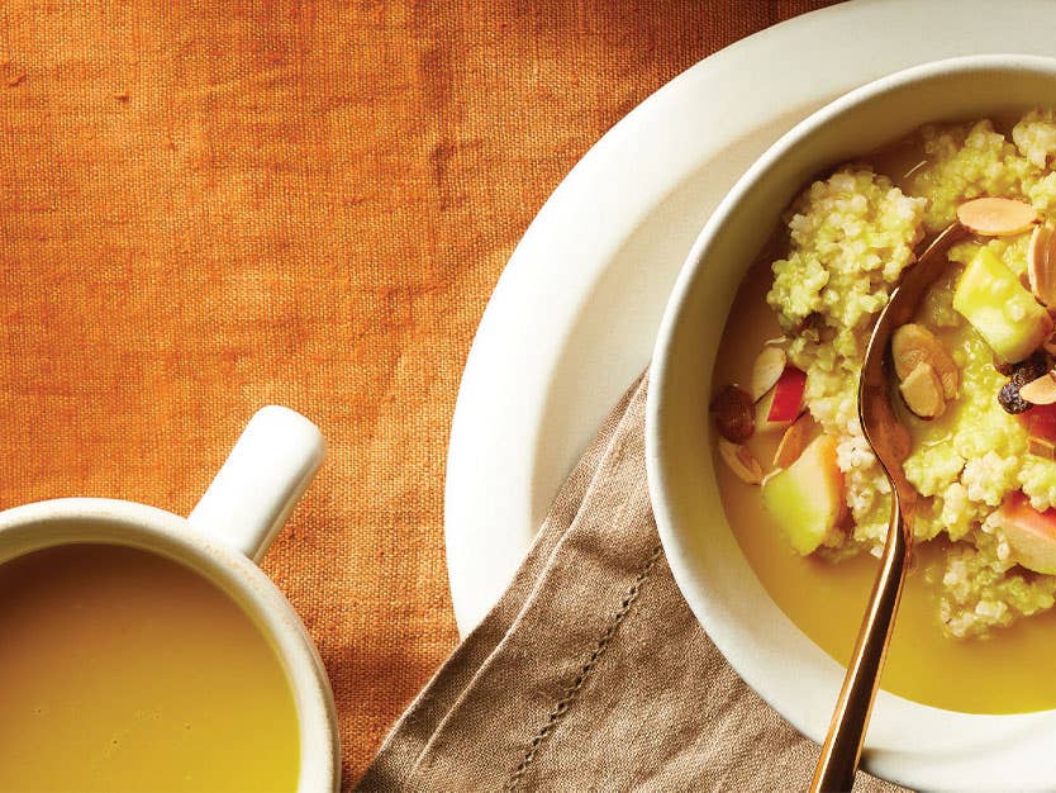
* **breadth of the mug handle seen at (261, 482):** 1.6 cm
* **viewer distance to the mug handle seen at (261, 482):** 37.9 cm
